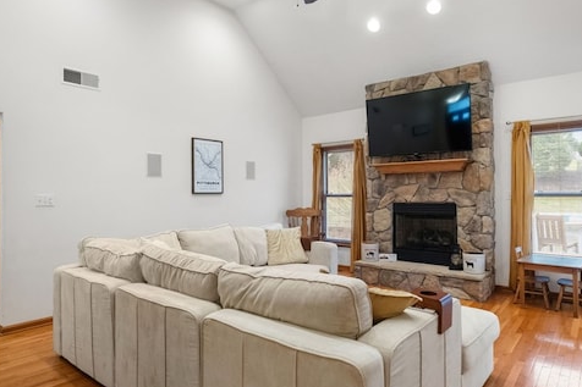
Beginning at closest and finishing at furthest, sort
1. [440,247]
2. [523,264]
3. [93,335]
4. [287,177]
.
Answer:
[93,335]
[523,264]
[440,247]
[287,177]

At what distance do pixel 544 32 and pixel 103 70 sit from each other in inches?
185

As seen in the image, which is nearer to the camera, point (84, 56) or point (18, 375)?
point (18, 375)

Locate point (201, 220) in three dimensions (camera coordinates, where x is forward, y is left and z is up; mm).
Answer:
(4928, 1167, -353)

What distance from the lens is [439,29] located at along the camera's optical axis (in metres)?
4.31

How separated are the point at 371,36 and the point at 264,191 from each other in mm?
2658

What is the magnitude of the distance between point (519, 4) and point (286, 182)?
12.7ft

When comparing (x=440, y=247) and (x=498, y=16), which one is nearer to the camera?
(x=498, y=16)

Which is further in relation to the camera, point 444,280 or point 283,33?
point 283,33

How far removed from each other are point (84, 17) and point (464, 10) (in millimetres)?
3996

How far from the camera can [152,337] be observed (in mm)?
1912

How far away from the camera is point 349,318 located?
4.47ft

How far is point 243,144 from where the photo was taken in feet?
18.0

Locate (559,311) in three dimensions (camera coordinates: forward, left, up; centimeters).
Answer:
(364, -272, -120)

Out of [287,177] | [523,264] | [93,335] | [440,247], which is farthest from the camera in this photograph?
[287,177]

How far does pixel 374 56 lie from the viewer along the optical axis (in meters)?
5.00

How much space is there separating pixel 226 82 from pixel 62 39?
79.5 inches

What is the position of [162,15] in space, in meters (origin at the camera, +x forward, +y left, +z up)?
(4.54, 1.53, 2.13)

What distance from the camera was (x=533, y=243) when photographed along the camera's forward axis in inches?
169

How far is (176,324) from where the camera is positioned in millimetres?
1770

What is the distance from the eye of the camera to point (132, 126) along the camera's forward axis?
426 centimetres

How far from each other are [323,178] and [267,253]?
2.46 meters

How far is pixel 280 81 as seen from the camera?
6.10 m
